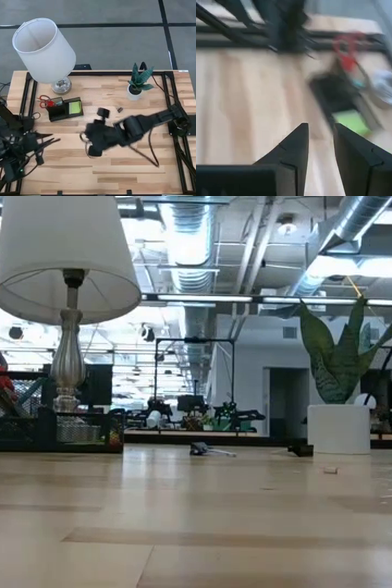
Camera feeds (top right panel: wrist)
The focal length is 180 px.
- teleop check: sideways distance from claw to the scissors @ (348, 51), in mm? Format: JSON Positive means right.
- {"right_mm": 100}
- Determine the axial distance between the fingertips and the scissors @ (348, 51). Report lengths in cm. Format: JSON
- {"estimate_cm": 36.6}
